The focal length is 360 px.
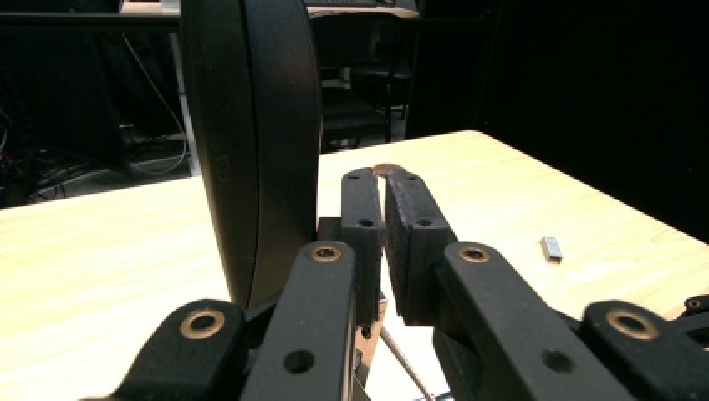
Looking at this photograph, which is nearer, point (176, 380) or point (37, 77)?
point (176, 380)

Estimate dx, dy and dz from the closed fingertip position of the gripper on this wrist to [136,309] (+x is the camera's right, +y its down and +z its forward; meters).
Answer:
(-0.190, 0.088, 0.185)

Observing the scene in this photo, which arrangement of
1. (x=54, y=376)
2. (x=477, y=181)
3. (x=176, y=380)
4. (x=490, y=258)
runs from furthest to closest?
(x=477, y=181)
(x=54, y=376)
(x=490, y=258)
(x=176, y=380)

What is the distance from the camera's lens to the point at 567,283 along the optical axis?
35.3 centimetres

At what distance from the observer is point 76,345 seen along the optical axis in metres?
0.267

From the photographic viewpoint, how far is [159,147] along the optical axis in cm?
194.9

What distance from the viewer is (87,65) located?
1.271 m

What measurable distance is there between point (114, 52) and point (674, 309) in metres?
2.076

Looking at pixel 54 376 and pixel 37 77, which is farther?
pixel 37 77

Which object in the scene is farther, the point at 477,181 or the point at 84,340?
the point at 477,181

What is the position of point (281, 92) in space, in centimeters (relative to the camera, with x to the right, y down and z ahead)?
(-1.6, -2.4, 8.1)

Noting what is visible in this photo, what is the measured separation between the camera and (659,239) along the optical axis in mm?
426

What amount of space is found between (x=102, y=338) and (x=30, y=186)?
5.540ft

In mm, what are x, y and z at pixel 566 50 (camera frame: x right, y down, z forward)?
(609, -432, 1037)

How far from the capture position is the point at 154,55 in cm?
171.5

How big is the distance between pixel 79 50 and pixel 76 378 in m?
1.429

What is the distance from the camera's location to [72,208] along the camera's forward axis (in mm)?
411

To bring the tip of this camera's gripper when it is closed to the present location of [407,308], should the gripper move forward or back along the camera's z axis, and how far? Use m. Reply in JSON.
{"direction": "back", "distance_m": 0.026}

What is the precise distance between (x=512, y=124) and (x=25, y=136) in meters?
2.042

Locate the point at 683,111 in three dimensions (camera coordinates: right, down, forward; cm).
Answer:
(73.8, -20.2, 80.9)

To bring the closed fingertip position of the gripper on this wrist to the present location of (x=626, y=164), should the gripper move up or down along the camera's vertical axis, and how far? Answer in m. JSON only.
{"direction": "up", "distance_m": 0.096}

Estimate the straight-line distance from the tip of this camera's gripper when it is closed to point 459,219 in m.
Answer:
0.345

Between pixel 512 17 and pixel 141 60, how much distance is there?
5.284 feet

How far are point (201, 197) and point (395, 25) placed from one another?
1.027m

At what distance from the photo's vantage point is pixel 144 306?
0.300 metres

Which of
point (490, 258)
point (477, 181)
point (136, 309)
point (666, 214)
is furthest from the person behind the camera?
point (666, 214)

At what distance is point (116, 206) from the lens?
41.7 cm
